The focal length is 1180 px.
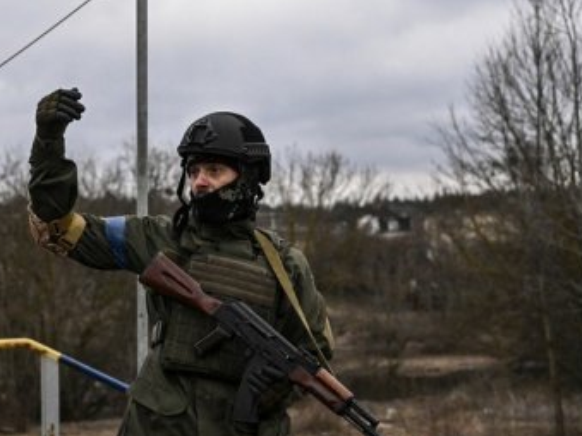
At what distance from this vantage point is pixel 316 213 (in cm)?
3464

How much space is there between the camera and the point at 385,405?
25.7 metres

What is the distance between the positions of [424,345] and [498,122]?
619 inches

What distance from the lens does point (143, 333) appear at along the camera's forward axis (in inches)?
189

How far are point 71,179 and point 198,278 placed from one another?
490mm

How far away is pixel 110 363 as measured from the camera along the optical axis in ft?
71.8

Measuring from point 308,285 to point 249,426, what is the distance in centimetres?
56

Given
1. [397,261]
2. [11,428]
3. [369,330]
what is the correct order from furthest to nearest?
1. [397,261]
2. [369,330]
3. [11,428]

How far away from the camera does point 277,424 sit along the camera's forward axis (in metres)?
3.53

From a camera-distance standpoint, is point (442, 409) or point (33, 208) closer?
point (33, 208)

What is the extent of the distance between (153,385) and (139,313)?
127 centimetres

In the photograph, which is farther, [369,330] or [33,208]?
[369,330]

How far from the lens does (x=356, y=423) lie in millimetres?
3714

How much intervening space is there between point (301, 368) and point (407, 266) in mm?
42069

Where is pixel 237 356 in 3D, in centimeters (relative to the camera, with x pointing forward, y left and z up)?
(350, 16, -41)

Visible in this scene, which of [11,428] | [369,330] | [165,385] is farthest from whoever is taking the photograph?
[369,330]

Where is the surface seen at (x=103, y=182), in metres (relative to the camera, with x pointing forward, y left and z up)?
(27.53, 4.39, 0.82)

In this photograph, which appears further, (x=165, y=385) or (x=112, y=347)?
(x=112, y=347)

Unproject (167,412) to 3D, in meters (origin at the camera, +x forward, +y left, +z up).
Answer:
(3.46, 0.37, -0.58)

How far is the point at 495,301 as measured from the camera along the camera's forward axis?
26573 millimetres

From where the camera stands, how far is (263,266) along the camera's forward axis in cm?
368

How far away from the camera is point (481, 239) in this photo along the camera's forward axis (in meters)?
25.0

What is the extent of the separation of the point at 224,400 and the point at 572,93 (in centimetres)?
1948
